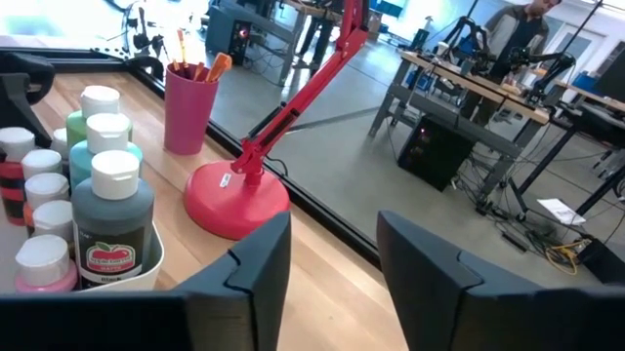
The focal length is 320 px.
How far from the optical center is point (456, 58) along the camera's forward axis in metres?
2.74

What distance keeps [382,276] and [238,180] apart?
24.2 cm

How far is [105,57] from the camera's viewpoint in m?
0.68

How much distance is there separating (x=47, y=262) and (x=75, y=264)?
2.6 centimetres

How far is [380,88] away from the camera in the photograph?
4.58m

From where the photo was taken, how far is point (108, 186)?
7.93 inches

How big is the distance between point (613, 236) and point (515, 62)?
1706 millimetres

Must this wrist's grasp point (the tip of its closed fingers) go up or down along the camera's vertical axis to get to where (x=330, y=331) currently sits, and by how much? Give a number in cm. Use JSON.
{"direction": "down", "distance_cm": 15.4}

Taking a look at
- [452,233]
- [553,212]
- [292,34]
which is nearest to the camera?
[452,233]

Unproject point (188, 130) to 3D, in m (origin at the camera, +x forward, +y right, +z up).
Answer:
(0.493, -0.189, 0.065)

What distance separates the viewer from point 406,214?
2170mm

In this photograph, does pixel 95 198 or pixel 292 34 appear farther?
pixel 292 34

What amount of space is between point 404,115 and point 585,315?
329.3cm

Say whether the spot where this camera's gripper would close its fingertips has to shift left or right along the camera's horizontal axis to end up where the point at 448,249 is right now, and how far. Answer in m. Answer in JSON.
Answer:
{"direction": "right", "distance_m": 0.023}

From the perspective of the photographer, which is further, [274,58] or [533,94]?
[274,58]

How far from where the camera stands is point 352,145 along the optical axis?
279.1 centimetres

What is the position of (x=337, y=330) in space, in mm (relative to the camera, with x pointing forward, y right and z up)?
(346, 29, -173)

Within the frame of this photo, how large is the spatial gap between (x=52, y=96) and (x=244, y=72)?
313.9 centimetres

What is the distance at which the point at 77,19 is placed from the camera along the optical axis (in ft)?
10.02

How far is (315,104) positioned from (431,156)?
1.30 metres

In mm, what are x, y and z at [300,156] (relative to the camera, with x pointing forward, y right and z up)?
(2358, -78, 117)

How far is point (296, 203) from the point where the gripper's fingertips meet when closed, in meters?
0.39

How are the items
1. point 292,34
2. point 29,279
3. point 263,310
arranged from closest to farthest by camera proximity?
point 263,310
point 29,279
point 292,34

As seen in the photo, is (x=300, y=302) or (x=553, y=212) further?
(x=553, y=212)

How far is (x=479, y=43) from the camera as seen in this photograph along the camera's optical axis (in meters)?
2.70

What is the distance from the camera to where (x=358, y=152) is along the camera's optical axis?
272.3cm

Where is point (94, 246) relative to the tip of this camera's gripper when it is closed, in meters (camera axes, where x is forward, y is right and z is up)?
(0.104, -0.157, -0.032)
